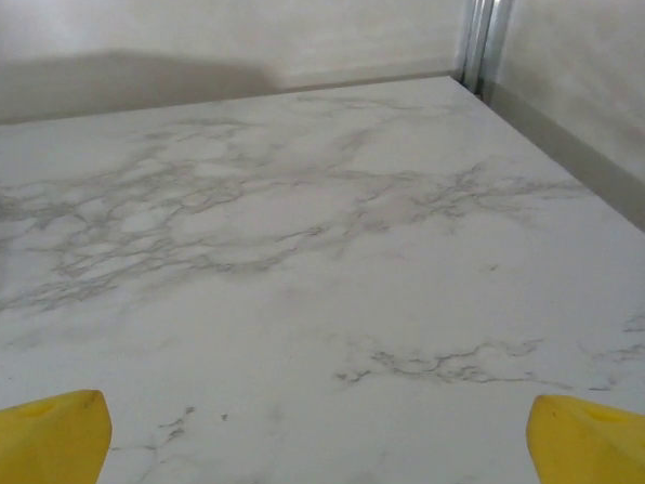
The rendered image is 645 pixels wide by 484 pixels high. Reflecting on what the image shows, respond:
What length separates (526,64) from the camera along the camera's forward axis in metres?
0.41

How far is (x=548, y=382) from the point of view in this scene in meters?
0.18

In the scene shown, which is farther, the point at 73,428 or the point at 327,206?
the point at 327,206

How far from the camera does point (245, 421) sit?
0.567 ft

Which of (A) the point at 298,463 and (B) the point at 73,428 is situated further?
(A) the point at 298,463

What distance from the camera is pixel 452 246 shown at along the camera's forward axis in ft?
0.83

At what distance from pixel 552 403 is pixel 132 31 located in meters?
0.45

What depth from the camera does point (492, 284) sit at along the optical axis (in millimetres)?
229

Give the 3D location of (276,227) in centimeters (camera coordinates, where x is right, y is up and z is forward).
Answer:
(-2.9, 0.9, 27.2)

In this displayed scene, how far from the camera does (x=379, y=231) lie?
267mm

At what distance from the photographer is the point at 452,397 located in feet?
0.59

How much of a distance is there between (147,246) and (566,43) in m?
0.37

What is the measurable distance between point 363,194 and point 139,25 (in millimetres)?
283

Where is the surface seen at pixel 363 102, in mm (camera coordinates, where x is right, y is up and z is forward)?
(40, 138, 425)

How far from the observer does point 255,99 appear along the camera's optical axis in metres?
0.44

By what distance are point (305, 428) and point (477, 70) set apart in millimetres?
443

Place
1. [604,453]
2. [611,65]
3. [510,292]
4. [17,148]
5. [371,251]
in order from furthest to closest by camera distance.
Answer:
1. [17,148]
2. [611,65]
3. [371,251]
4. [510,292]
5. [604,453]

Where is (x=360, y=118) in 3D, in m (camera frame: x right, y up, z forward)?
(0.035, 0.114, 0.396)

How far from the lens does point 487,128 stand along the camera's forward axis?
0.37 meters

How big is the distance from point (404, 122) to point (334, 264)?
198mm

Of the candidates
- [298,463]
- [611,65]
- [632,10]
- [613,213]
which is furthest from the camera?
[611,65]
